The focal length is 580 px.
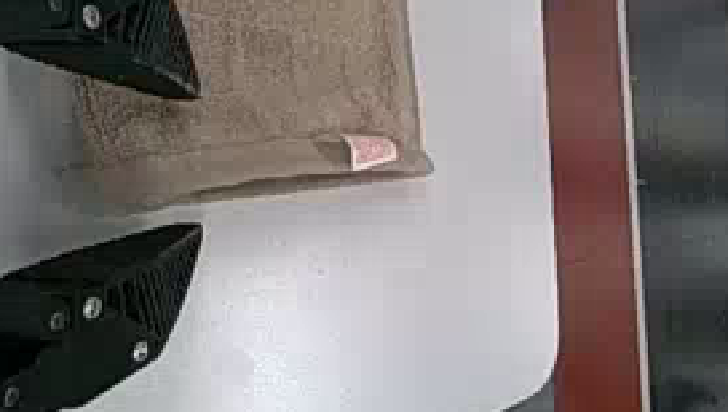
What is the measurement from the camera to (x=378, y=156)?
0.264 metres

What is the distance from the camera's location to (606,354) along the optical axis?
7.848ft

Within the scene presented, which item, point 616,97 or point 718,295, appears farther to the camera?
point 718,295

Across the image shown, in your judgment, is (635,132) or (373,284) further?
(635,132)

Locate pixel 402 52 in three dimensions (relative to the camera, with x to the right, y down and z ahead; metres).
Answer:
(0.020, -0.080, 0.296)

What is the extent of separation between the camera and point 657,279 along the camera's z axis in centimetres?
285.1

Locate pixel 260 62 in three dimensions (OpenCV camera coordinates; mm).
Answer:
(-43, -60, 241)

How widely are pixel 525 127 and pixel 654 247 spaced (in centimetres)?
282.1

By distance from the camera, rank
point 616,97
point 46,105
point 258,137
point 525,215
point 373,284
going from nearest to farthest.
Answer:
point 46,105 < point 258,137 < point 373,284 < point 525,215 < point 616,97

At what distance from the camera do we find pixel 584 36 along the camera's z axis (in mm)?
2397

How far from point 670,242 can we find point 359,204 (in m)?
3.220

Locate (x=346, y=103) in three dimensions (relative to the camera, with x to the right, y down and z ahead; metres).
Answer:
(-0.008, -0.048, 0.271)

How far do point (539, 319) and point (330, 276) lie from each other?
190mm

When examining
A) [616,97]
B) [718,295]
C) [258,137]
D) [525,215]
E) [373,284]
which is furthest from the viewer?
[718,295]

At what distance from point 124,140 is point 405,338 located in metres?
0.171

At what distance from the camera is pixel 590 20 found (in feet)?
8.053

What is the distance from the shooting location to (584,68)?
237.9 centimetres

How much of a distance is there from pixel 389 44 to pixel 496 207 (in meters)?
0.134

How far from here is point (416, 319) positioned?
31.1cm

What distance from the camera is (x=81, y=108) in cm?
19.7

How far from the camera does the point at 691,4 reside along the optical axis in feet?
12.040

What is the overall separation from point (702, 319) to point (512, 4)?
363.8cm

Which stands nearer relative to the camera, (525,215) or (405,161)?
(405,161)
